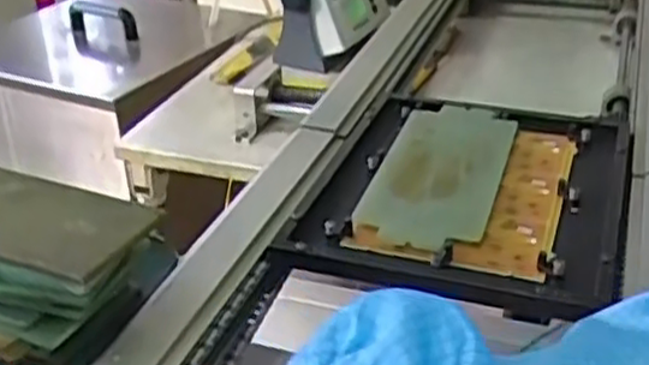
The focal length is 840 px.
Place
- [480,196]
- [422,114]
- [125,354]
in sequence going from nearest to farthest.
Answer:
[125,354], [480,196], [422,114]

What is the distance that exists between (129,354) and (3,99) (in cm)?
90.8

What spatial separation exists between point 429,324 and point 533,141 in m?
0.469

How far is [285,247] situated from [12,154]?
89.9cm

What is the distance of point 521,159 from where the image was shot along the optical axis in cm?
71.3

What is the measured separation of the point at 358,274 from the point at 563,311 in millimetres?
138

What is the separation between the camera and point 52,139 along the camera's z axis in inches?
50.71

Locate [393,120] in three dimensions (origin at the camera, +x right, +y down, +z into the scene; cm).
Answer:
(6.5, -5.8, 78.2)

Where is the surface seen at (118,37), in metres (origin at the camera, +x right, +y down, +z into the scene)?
(-0.339, -0.239, 1.384)

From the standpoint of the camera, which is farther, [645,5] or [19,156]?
[19,156]

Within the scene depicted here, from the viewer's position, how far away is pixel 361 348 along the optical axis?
30.3 centimetres

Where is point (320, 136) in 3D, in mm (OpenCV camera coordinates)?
(-4, -41, 749)

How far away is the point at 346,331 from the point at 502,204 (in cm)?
36.2

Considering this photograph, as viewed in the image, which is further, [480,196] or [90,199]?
[480,196]

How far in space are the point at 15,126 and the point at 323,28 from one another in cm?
55.3

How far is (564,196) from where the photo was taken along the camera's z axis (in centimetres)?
64.9

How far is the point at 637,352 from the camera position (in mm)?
332

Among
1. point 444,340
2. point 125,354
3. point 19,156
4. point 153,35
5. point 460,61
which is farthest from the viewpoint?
point 153,35

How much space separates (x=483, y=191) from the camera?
2.218 ft

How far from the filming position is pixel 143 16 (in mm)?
2231

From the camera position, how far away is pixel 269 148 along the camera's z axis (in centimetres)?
97.0

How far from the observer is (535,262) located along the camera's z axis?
0.566 m

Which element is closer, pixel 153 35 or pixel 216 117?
pixel 216 117
